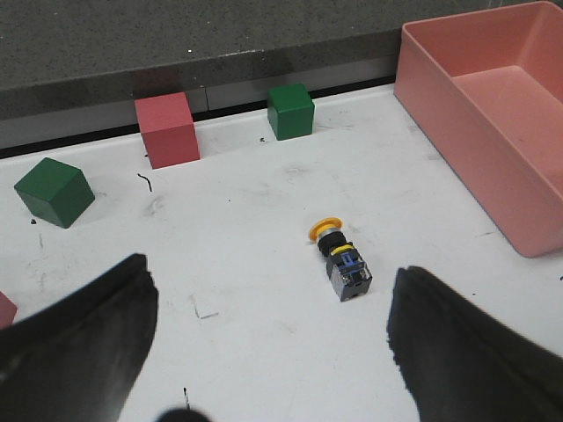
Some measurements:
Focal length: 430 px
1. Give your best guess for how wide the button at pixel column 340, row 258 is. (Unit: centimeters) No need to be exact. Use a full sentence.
The button at pixel column 340, row 258 is approximately 3 centimeters in width.
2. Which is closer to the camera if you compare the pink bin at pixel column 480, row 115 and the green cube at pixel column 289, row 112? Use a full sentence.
The pink bin at pixel column 480, row 115 and the green cube at pixel column 289, row 112 differ in depth, and the closer of them is the pink bin.
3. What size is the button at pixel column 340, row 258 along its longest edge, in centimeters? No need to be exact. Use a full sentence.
A ruler laid along the button at pixel column 340, row 258 would read about 8 centimeters.
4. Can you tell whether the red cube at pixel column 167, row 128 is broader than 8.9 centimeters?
no
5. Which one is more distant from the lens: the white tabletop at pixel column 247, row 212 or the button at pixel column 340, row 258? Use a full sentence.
Comparing the white tabletop at pixel column 247, row 212 with the button at pixel column 340, row 258, the object at greater depth is the white tabletop.
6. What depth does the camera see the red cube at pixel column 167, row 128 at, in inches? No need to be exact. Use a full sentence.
The red cube at pixel column 167, row 128 is at a depth of 19 inches.
